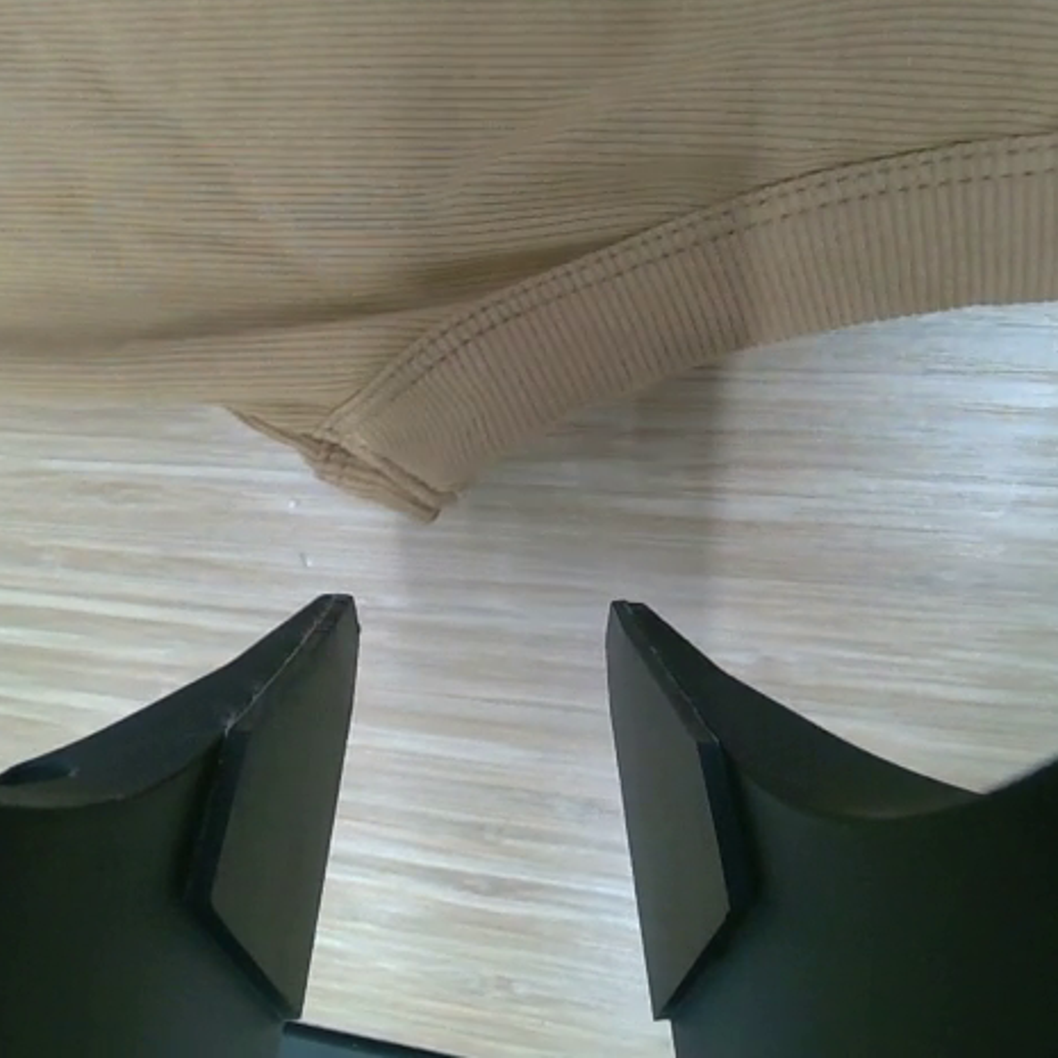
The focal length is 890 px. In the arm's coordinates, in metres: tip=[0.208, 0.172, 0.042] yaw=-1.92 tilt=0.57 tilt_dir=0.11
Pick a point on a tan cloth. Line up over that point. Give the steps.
Tan cloth: pixel (401, 215)
Where the gripper would land: (518, 553)
Gap right in the image ≈ -0.022 m
Gap up in the image ≈ 0.062 m
Image right, in the arm's axes = (cos(yaw), sin(yaw)) = (cos(-1.92), sin(-1.92)) = (-0.342, -0.940)
Image up, in the arm's axes = (-sin(yaw), cos(yaw)) = (0.940, -0.342)
Move = gap right × image right + gap up × image up = -0.022 × (-0.342, -0.940) + 0.062 × (0.940, -0.342) = (0.066, -0.001) m
Target = tip + move = (0.208, 0.172) + (0.066, -0.001) = (0.274, 0.171) m
Distance to move = √(0.066² + (-0.001)²) = 0.066 m
Already lined up (within 0.02 m)? 0.066 ≥ 0.02, so no
